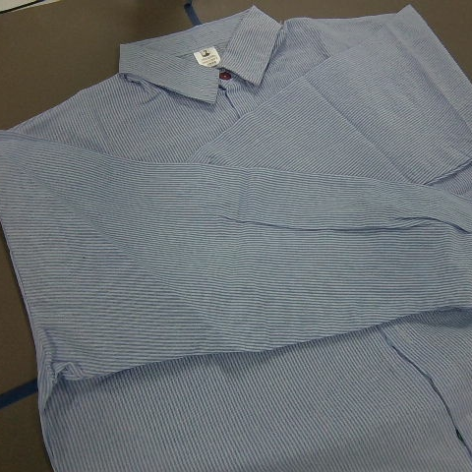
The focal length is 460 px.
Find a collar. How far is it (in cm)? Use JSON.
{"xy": [164, 61], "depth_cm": 49.6}
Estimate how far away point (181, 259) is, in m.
0.40
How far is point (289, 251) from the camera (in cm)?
41.5
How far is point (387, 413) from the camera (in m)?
0.36
